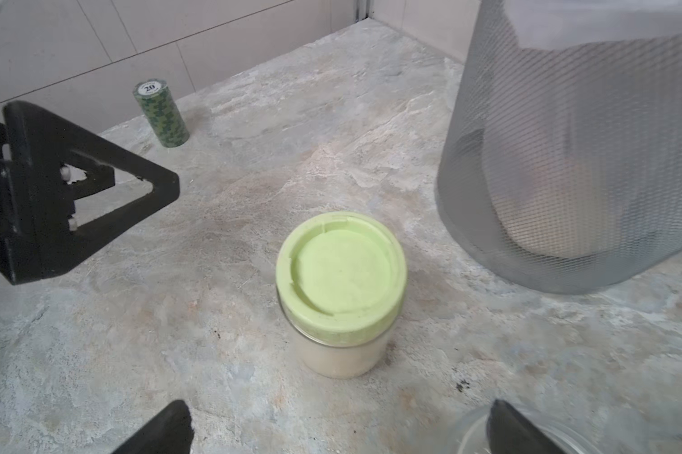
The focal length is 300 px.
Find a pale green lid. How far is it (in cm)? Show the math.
Location: (342, 263)
Opposite edges: (341, 211), (341, 344)
Size in pixels = 344 - 211 = 133 px
True size ~ 8.1 cm
Distance = focal length * true size / size in pixels = 300 * 8.1 / 133 = 18.3 cm
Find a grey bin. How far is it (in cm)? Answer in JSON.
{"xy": [612, 149], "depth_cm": 18.3}
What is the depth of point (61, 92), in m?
0.440
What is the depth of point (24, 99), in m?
0.419
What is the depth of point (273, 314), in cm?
28.4
